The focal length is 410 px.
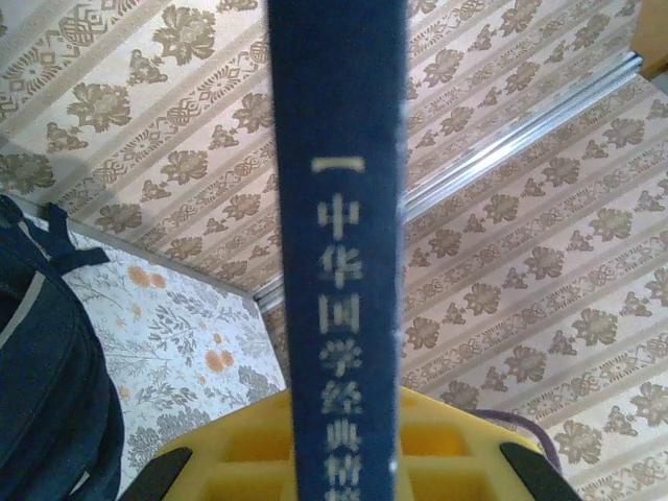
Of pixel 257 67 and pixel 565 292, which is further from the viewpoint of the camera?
pixel 565 292

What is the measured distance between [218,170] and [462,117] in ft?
1.516

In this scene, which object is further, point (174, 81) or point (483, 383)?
point (483, 383)

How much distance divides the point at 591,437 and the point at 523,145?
1.864 feet

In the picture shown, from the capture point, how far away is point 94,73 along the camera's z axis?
1.466 ft

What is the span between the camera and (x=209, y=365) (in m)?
0.650

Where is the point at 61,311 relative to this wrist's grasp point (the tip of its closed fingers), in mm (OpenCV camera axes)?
(-258, 22, 279)

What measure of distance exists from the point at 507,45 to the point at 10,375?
0.775 m

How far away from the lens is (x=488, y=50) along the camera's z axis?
0.659 m

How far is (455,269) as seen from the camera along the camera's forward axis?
0.836 meters

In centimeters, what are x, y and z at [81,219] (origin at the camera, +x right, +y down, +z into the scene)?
(-37.8, -4.6, 59.5)

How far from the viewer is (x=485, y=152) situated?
2.833 ft

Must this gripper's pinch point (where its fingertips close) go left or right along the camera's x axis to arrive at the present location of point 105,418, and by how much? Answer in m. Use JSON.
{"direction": "left", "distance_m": 0.203}

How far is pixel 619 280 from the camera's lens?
0.714 meters

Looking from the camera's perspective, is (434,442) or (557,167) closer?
(434,442)

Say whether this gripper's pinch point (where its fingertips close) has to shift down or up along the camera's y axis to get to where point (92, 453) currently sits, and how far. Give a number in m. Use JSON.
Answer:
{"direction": "down", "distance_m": 0.128}

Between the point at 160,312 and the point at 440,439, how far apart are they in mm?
621

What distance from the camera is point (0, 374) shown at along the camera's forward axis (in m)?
0.292

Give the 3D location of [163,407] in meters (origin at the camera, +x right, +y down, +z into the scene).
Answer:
(-0.224, 0.201, 0.518)

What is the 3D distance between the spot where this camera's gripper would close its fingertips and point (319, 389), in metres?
0.055

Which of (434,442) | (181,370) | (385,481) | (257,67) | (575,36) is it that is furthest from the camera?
(575,36)

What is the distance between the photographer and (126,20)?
1.376 ft

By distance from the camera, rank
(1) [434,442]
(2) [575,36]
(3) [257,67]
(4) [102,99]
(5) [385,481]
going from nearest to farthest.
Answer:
(5) [385,481]
(1) [434,442]
(4) [102,99]
(3) [257,67]
(2) [575,36]

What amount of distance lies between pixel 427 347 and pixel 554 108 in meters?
0.560

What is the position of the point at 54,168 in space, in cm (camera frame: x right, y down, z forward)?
(-36.2, -10.6, 51.5)

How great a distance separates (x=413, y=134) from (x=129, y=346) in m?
0.577

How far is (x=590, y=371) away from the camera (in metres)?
0.687
